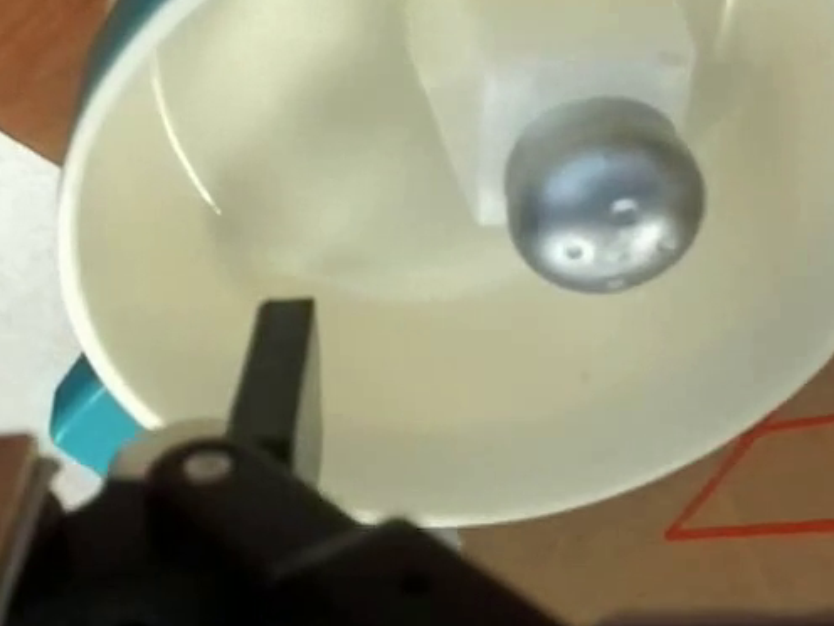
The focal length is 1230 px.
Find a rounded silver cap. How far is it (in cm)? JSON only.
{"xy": [606, 189], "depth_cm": 15.1}
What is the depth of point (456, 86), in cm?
17.5
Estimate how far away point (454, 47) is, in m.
0.175
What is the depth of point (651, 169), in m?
0.150
